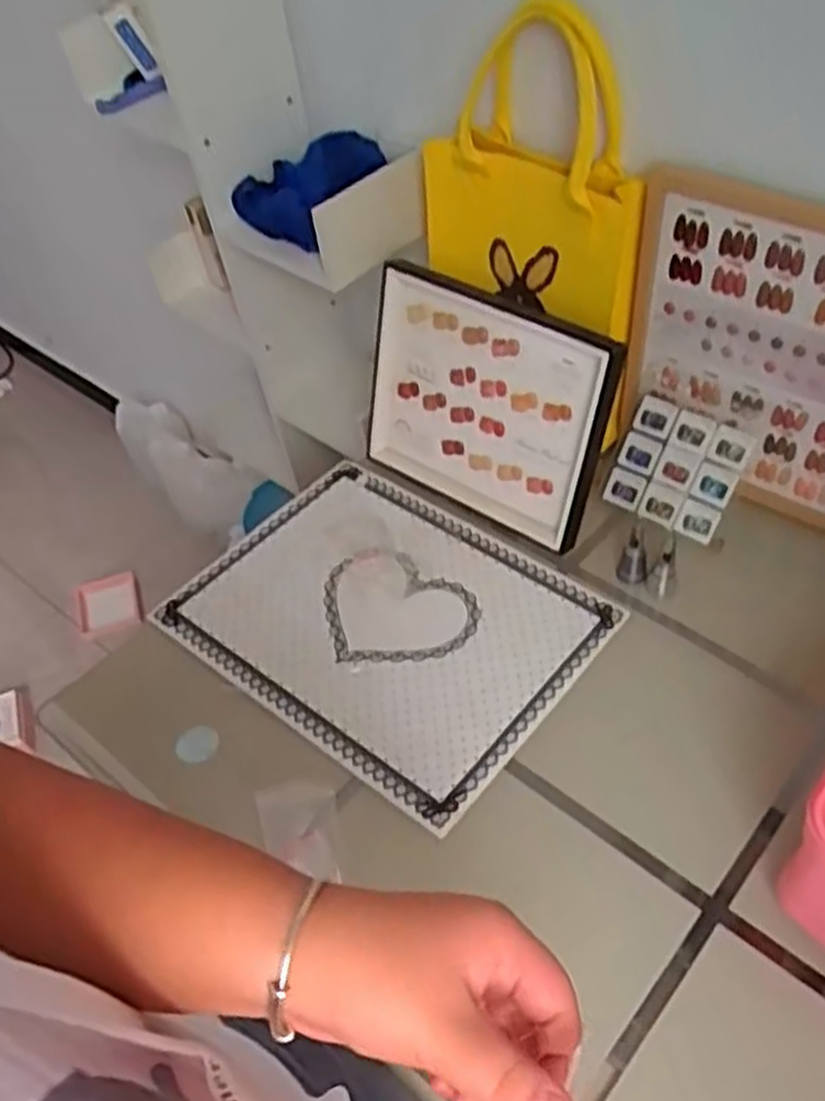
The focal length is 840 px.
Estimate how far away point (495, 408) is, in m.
0.873
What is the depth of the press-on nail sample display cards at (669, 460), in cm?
89.4
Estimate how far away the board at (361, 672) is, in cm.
84.9
